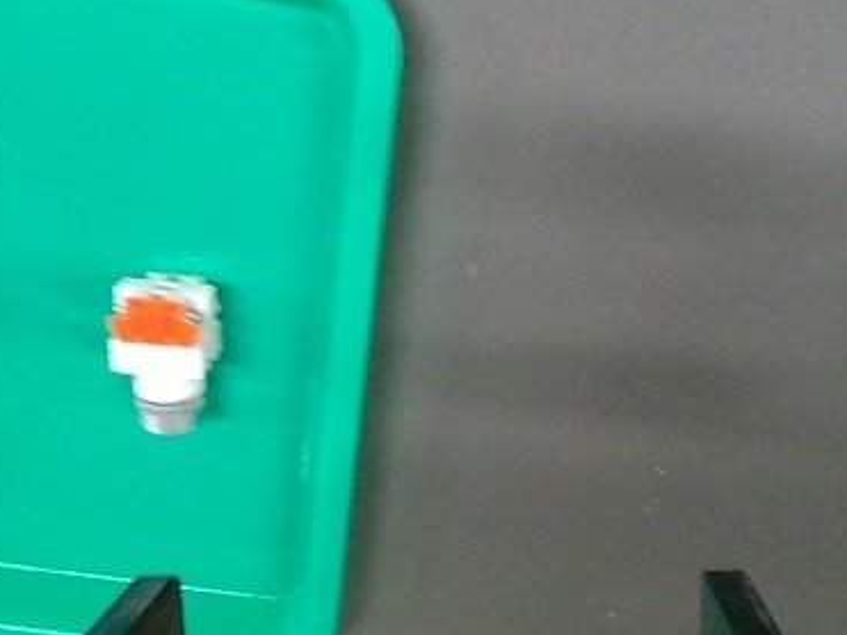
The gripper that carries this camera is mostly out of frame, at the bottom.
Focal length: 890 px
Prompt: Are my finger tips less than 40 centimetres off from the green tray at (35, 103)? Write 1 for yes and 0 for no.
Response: 1

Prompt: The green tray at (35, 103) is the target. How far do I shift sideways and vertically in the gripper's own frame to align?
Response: left 17.5 centimetres, up 12.2 centimetres

